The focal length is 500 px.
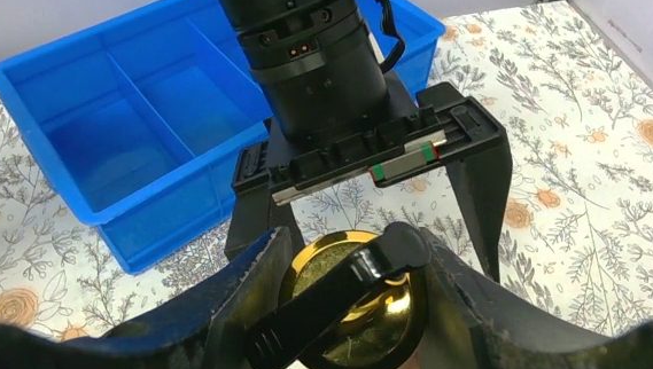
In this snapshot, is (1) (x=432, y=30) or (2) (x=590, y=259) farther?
(1) (x=432, y=30)

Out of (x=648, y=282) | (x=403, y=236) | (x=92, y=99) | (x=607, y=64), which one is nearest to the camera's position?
(x=403, y=236)

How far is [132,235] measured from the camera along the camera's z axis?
0.361 metres

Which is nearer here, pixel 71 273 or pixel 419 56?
pixel 71 273

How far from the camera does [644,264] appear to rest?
15.95 inches

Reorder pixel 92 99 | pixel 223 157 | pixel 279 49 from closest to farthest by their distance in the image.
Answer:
pixel 279 49, pixel 223 157, pixel 92 99

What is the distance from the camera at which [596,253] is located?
411mm

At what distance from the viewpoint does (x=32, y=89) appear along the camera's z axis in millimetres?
434

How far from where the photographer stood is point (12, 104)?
38.7 centimetres

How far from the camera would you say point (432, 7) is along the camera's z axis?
0.638 meters

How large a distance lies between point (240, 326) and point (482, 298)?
44 millimetres

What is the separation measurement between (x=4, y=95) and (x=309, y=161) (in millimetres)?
300

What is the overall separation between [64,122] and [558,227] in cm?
45.9

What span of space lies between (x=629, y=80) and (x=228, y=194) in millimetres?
462

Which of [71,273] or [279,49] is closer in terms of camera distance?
[279,49]

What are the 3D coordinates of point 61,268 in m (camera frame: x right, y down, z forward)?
(-0.208, 0.066, 0.399)

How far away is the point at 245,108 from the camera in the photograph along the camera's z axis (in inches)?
19.22

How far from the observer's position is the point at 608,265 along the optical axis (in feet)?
1.328

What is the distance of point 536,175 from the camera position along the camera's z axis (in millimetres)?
460

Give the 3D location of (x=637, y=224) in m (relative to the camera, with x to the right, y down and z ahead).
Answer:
(0.278, 0.036, 0.429)

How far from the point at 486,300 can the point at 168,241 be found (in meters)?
0.340

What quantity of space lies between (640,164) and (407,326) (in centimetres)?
46.3

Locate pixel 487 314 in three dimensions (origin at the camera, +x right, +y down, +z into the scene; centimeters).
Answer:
(2.7, 2.2, 8.2)
